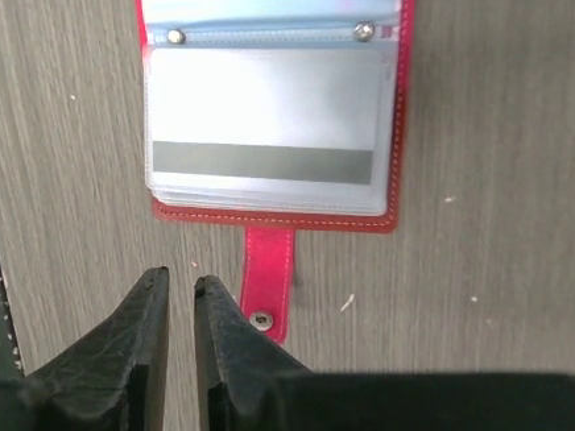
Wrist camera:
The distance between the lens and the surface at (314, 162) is 218 mm.
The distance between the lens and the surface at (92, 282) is 273 mm.
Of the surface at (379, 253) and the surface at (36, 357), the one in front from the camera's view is the surface at (379, 253).
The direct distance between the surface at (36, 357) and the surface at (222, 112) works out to 181 mm.
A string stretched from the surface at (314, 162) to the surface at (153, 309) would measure 117 mm.
